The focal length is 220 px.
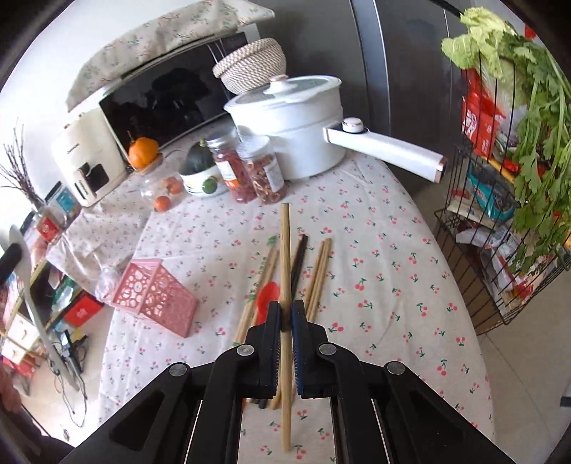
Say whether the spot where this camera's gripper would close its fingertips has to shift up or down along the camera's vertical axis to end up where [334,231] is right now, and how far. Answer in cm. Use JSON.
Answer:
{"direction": "up", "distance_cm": 6.7}

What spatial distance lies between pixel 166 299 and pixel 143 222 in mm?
522

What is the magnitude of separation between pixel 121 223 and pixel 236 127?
1.720 ft

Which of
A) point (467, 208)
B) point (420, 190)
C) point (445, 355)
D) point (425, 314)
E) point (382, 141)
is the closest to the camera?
point (445, 355)

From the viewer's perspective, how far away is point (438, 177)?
9.13 inches

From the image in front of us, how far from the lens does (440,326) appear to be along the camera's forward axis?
0.199 metres

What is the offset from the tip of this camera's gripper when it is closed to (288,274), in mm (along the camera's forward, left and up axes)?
(6, 1, 22)

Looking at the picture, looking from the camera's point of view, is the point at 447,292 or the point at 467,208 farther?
the point at 467,208

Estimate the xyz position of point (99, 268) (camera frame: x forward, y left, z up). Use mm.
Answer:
(598, 706, -63)

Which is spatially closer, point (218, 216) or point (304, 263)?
point (304, 263)

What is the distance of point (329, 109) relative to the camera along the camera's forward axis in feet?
1.052

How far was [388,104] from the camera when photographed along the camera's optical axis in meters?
0.406

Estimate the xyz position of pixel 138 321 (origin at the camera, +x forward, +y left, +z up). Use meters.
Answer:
(0.310, 0.263, -0.123)

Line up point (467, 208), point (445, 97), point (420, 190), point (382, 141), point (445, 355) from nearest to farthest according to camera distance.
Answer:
point (445, 355) < point (382, 141) < point (467, 208) < point (445, 97) < point (420, 190)

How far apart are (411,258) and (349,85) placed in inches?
19.91

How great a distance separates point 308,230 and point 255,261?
0.095 m

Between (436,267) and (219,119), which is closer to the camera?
(436,267)

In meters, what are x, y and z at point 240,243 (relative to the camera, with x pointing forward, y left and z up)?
(0.362, 0.078, 0.012)

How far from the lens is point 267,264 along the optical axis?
12.62 inches

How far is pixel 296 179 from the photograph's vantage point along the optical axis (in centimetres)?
42.0

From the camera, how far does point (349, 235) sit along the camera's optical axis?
32.0 centimetres

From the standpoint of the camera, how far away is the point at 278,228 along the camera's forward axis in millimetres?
362

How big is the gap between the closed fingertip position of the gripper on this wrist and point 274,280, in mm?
175

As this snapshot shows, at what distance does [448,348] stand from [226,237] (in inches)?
14.69

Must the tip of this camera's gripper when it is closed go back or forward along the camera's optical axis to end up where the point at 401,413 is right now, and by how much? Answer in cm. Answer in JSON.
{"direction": "back", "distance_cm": 8.7}

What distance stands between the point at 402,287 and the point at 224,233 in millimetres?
302

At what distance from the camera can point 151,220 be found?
483 millimetres
